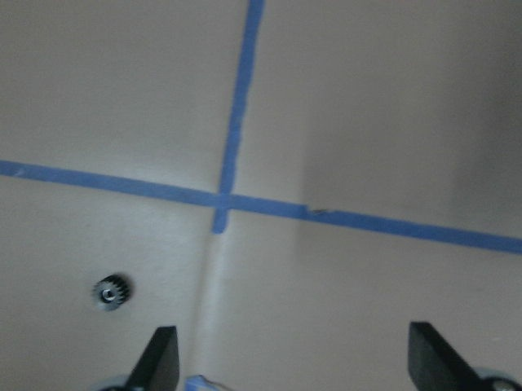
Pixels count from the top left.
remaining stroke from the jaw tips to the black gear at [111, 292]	9.8 centimetres
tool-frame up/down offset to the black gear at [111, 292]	down: 2.0 centimetres
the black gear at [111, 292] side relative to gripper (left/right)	left
